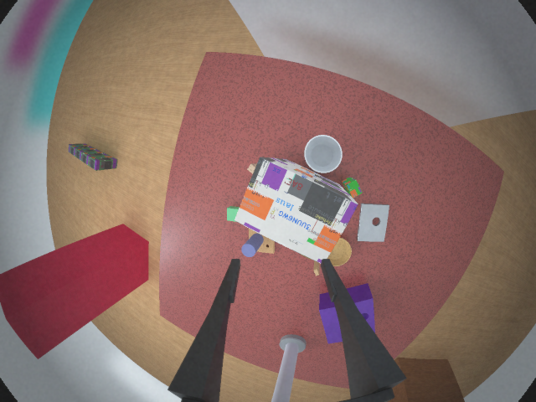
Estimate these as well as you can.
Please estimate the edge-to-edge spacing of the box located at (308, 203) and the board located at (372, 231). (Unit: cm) 7 centimeters
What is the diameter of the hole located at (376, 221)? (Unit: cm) 2 centimeters
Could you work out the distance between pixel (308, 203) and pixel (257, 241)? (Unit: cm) 25 centimeters
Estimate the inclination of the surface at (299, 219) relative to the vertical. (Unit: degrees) 90 deg
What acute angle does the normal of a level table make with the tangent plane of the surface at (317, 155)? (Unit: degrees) 90 deg
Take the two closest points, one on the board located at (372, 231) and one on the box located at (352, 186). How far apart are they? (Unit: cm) 4 centimeters
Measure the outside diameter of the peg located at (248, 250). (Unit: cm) 3 centimeters
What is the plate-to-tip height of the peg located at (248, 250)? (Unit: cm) 7 centimeters
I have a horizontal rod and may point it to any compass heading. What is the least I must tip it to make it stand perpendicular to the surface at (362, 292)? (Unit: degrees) 0 deg
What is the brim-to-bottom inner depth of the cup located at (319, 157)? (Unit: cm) 8 centimeters
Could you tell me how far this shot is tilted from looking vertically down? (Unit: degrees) 18 deg
